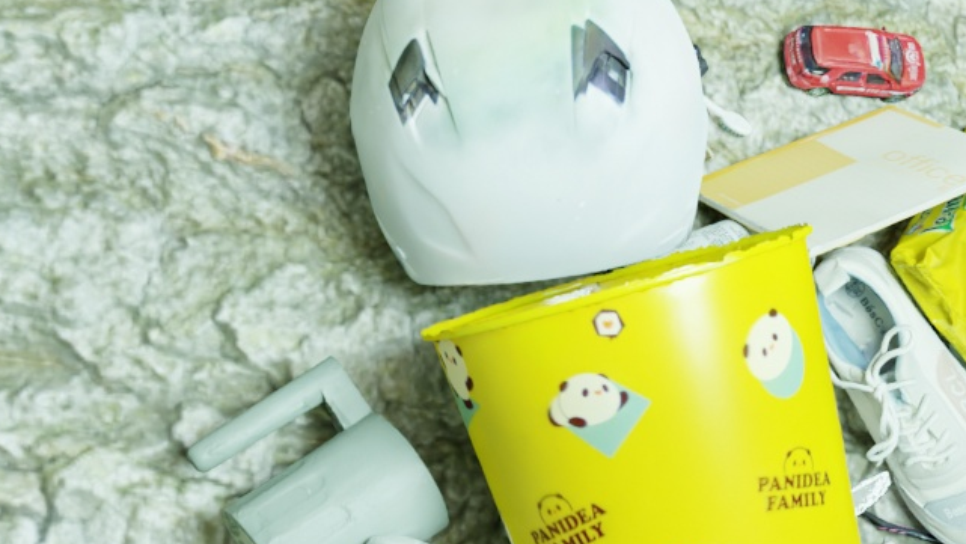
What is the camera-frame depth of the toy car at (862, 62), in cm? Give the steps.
Edges: (781, 53), (926, 69)
Actual size parallel to the image plane ≈ 11.1 cm
Size in the image = √((926 − 781)² + (69 − 53)²) = 146 px
Focal length ≈ 1380 px
Distance = focal length × actual size / size in the image = 1380 × 11.1 / 146 = 104.9 cm
